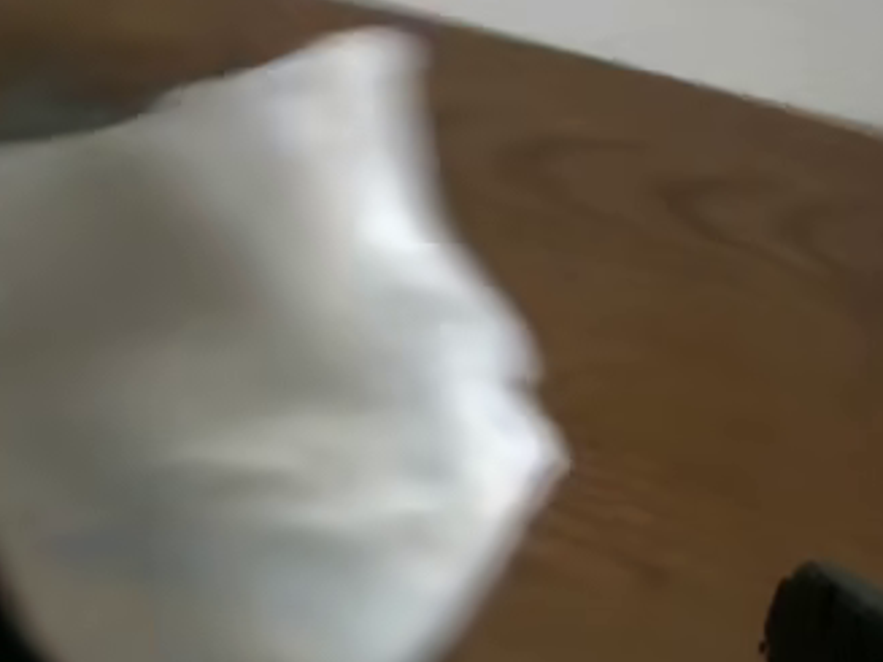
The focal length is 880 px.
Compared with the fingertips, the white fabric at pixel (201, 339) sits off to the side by 46 mm left.
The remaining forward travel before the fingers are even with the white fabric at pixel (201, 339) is 155 mm.
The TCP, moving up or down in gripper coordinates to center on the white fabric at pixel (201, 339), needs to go 52 mm down.
